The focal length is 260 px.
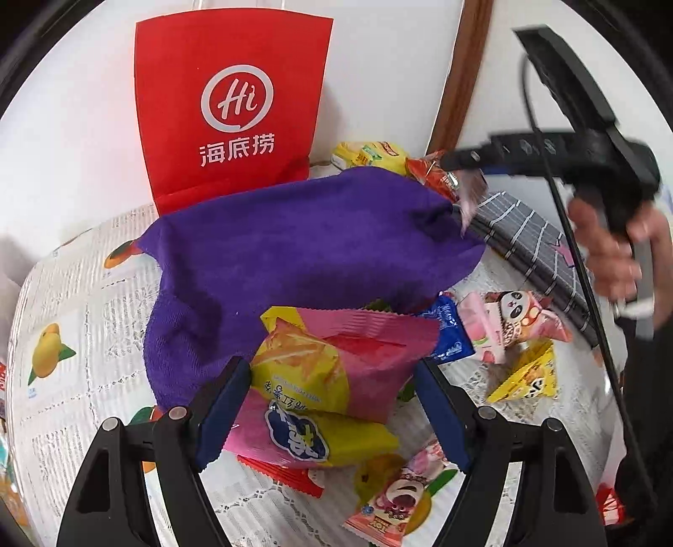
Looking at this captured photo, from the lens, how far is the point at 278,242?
0.277 metres

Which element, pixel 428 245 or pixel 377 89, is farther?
pixel 377 89

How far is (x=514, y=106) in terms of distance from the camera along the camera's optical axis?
38.9cm

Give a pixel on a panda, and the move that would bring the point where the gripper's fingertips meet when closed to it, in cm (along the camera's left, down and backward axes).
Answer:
[517,319], offset (-17.7, -1.0, -6.9)

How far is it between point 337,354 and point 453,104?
0.734 meters

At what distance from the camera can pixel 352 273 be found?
25.9cm

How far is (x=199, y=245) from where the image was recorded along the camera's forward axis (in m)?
0.250

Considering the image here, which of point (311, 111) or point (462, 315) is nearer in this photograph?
point (462, 315)

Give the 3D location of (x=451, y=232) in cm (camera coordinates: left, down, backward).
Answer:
(-15.1, -7.7, -29.7)

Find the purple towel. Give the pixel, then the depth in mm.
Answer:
(315,253), 273 mm

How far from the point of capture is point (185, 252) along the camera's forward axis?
23.4 centimetres

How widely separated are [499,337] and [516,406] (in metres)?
0.070

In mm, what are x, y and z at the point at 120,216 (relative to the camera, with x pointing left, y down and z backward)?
(337, -121, -293)

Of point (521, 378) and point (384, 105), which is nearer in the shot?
point (521, 378)

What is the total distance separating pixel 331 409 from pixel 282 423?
0.081 feet

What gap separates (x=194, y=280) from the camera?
0.219 meters

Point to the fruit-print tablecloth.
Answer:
(76, 294)

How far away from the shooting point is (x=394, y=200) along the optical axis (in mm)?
356

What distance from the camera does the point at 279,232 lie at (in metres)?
0.290

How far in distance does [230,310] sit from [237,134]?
204 mm
